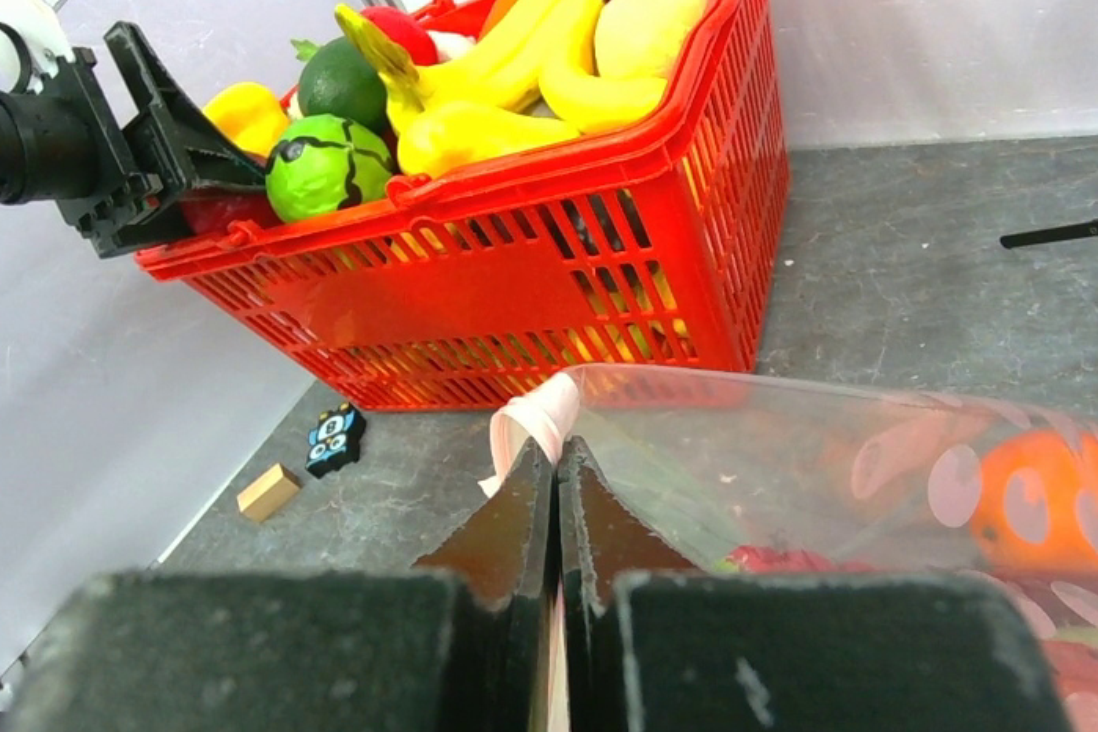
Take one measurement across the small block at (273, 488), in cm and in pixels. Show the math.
Physical span ≈ 5.7 cm
Endpoints: (243, 515), (291, 474)
Apparent span = √((291 - 243)² + (515 - 474)²) = 63 px
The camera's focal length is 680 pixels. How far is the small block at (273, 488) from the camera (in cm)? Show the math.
Distance = focal length × physical span / apparent span = 680 × 5.7 / 63 = 61.5 cm
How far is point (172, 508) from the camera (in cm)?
73.7
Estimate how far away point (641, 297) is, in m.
0.40
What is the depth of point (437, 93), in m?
0.45
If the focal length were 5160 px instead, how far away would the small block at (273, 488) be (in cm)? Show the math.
Distance = focal length × physical span / apparent span = 5160 × 5.7 / 63 = 466.9 cm
